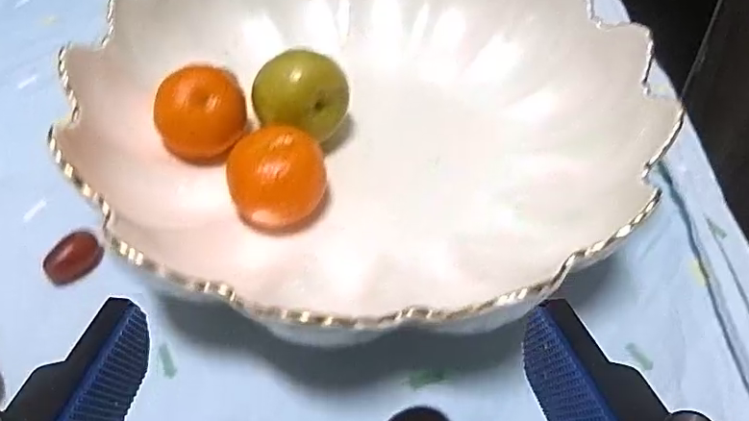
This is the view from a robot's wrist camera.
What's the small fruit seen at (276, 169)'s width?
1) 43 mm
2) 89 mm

1) 43 mm

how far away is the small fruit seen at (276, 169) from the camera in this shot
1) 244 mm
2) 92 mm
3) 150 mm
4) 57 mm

1) 244 mm

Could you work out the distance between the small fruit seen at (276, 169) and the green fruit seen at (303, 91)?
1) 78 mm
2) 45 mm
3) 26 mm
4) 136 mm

2) 45 mm

